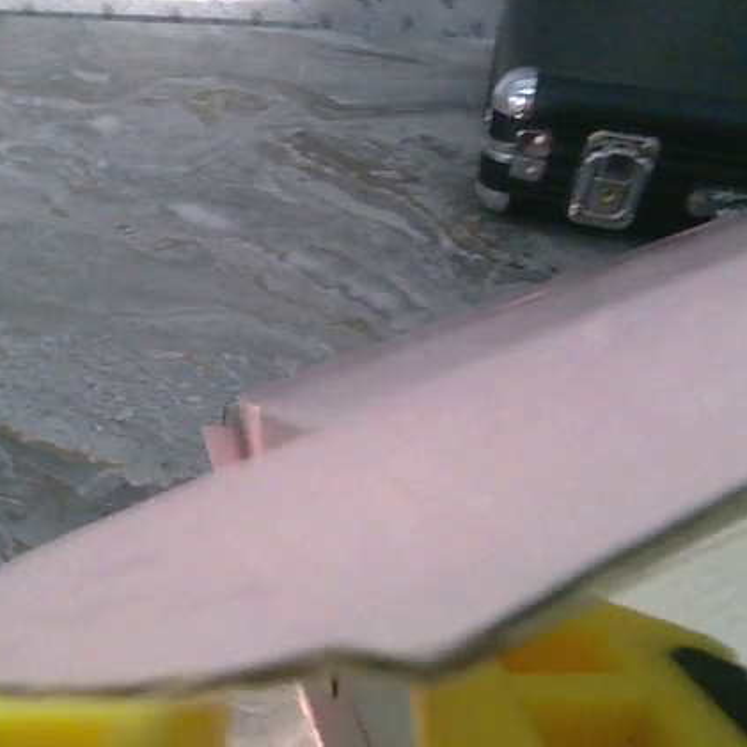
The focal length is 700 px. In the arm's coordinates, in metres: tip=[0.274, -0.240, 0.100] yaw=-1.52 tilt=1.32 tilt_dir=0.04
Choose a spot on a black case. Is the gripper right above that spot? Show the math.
Black case: at (687, 54)
Where the gripper would land: below the image
Offset right in the image ≈ 0.164 m
Offset up in the image ≈ 0.260 m
Image right, in the arm's axes = (cos(yaw), sin(yaw)) = (cos(-1.52), sin(-1.52)) = (0.051, -0.999)
Image up, in the arm's axes = (-sin(yaw), cos(yaw)) = (0.999, 0.051)
Move = offset right × image right + offset up × image up = 0.164 × (0.051, -0.999) + 0.260 × (0.999, 0.051) = (0.268, -0.151) m
Goal = tip + move = (0.274, -0.240) + (0.268, -0.151) = (0.542, -0.391) m
Length of the move = √(0.268² + (-0.151)²) = 0.308 m
Lined up (within 0.02 m)? 0.308 ≥ 0.02, so no
